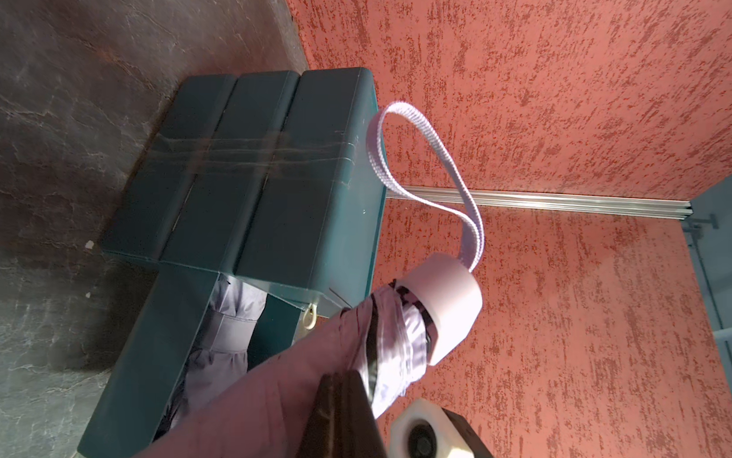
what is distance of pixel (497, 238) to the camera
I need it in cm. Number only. 94.6
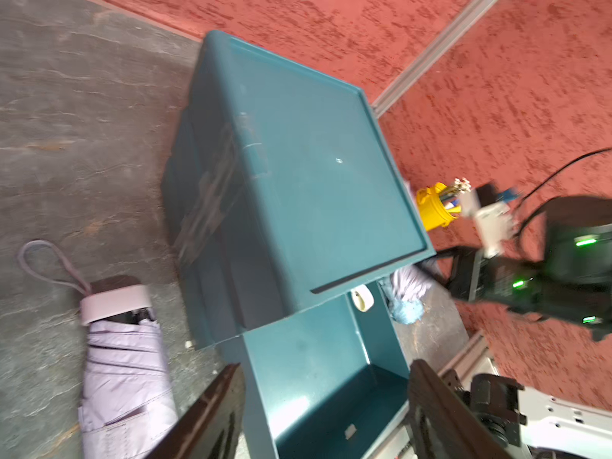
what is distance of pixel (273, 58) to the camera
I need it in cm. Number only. 22.7
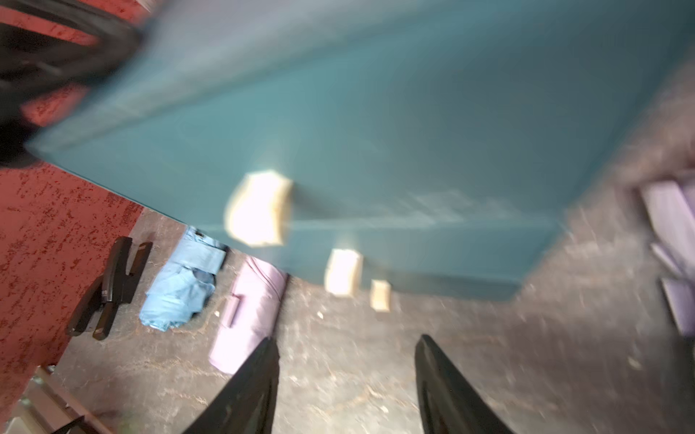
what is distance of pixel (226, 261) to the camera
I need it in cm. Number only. 35.5
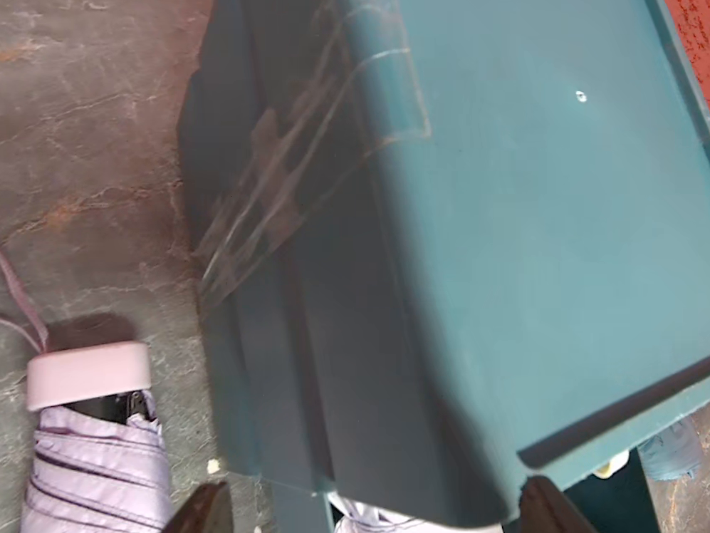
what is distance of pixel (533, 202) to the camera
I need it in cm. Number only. 13.9
